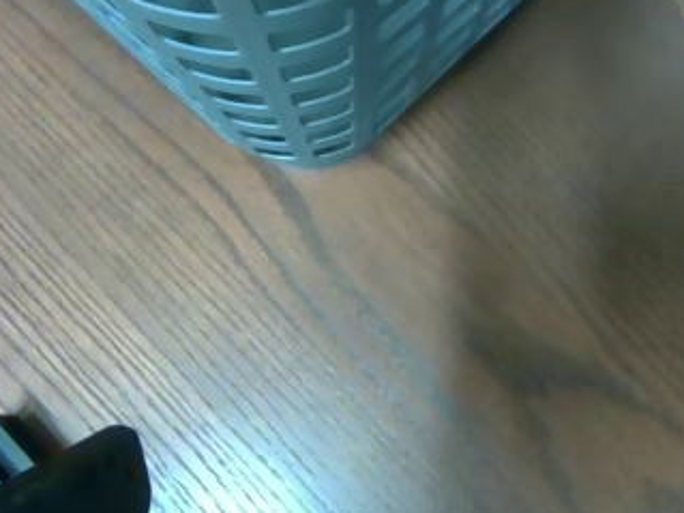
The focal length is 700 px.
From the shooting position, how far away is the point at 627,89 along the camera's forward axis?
355mm

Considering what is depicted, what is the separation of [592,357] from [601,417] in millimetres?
29

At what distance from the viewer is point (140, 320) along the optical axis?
349 millimetres

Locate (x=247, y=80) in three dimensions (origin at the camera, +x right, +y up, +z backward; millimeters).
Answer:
(-30, 59, -241)

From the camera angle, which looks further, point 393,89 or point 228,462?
point 228,462

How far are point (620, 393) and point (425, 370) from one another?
95mm

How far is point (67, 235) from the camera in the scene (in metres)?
0.361

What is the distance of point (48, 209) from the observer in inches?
14.36

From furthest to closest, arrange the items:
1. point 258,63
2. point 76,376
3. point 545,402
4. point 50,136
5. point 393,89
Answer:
1. point 50,136
2. point 76,376
3. point 545,402
4. point 393,89
5. point 258,63

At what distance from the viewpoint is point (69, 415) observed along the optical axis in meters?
0.342

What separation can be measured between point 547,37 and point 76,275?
268 mm

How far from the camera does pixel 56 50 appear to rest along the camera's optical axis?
383 millimetres

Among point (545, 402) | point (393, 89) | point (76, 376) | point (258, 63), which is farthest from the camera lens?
point (76, 376)

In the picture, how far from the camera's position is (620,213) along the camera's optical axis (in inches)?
13.41

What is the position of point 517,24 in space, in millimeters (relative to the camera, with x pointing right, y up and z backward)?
(97, 128, -369)

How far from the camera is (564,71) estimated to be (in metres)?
0.360

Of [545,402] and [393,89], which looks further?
[545,402]

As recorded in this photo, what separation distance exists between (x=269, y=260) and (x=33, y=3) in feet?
0.609

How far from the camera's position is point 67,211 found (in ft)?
1.193

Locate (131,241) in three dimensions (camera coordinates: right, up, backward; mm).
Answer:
(-97, 8, -358)

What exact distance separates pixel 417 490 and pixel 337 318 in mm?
87

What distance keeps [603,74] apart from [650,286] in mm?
119
